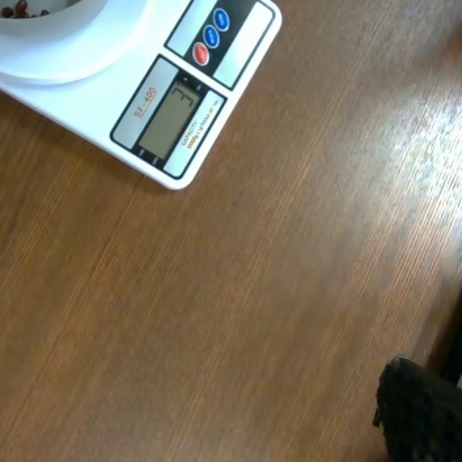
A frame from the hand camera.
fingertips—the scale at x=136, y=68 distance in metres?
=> 0.235 meters.
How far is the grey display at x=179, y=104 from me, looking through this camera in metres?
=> 0.287 meters.
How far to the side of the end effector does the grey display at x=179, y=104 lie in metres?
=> 0.005 meters left.
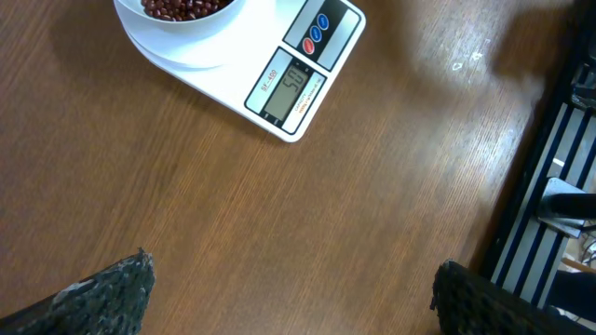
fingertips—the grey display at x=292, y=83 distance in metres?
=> 0.225 meters.
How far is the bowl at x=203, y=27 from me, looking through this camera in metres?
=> 0.234 meters.
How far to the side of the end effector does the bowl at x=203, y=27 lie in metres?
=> 0.074 meters left.
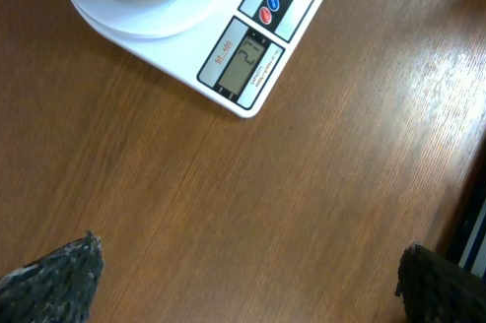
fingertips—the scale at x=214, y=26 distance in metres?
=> 0.236 meters.
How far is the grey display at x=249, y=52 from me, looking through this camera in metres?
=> 0.288 meters.
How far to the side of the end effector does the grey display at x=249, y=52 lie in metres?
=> 0.005 meters left.
